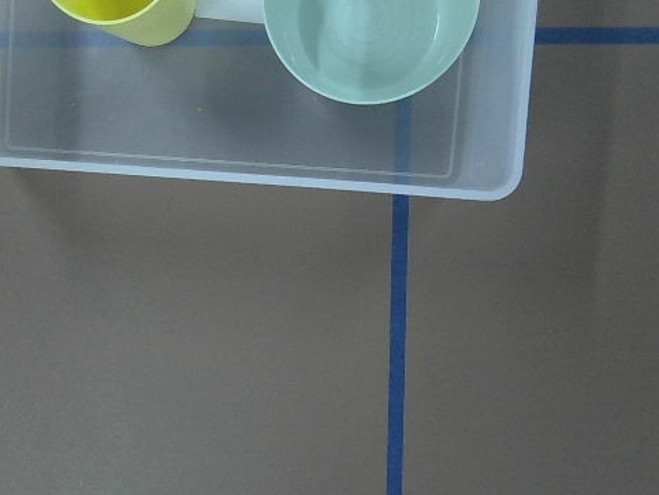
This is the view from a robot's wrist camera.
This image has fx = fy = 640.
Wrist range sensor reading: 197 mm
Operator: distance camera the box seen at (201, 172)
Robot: 30.8 cm.
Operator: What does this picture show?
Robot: It shows a clear plastic bin holding a yellow cup and a pale green bowl, seen from above on a grey-brown surface marked with blue lines.
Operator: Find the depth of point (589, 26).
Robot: 39.8 cm.
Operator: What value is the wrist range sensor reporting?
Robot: 197 mm
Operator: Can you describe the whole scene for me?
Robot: A translucent plastic bin sits at the top of the view, with a yellow cup and a pale green round bowl in it, both partly cut off by the edge of the photo. Something white is partly visible between the cup and the bowl. The rest of the view is a bare grey-brown surface with blue lines running across it, one of which continues beneath the bin.
